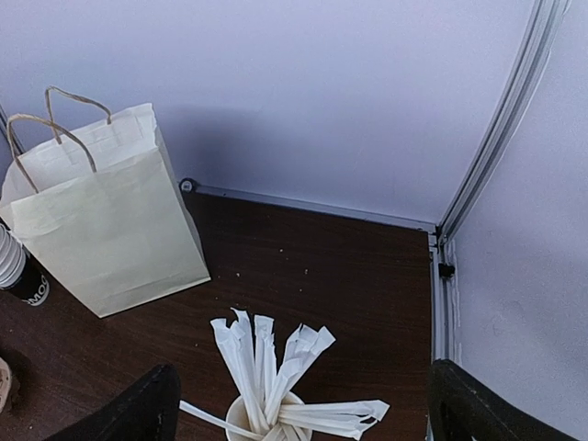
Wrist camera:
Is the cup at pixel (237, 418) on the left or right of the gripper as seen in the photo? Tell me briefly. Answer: Left, I think.
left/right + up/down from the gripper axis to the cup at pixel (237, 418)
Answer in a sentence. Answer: Move 0.067 m to the left and 0.219 m down.
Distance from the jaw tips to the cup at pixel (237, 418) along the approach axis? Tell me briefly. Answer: About 0.109 m, forward only.
